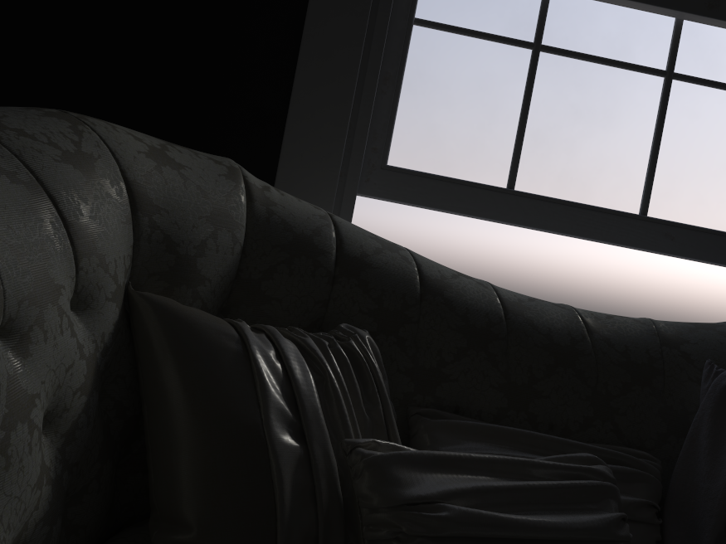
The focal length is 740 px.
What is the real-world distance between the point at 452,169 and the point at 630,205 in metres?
0.57

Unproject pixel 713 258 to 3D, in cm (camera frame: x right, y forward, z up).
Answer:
(109, 231, 4)

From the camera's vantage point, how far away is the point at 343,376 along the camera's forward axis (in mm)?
1330

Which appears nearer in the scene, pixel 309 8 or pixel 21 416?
pixel 21 416

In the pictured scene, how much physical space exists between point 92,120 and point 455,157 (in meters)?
1.24

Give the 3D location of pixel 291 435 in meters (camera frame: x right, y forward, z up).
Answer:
(-0.11, 1.15, -0.26)

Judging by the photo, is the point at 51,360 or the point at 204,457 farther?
the point at 204,457

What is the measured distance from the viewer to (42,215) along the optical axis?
987 mm

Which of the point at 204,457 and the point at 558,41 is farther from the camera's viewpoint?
the point at 558,41

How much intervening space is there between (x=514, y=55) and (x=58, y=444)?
180 centimetres

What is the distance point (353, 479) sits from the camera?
1122 millimetres

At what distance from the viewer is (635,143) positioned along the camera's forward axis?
2.32 meters

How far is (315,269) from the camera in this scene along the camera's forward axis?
1.53 meters

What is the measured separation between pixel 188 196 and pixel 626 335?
3.45ft

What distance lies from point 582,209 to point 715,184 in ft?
1.47

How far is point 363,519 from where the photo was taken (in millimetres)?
1086

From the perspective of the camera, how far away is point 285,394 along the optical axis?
3.91 feet

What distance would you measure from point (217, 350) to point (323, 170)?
3.41 feet

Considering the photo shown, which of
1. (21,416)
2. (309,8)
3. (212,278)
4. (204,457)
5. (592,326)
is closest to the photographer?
(21,416)

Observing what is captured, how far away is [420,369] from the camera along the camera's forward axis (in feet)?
5.11

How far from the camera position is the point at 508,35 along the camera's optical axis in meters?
2.28

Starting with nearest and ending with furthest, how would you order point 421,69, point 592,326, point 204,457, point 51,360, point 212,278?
point 51,360, point 204,457, point 212,278, point 592,326, point 421,69

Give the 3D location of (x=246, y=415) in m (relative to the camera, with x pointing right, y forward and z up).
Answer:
(-0.18, 1.12, -0.22)
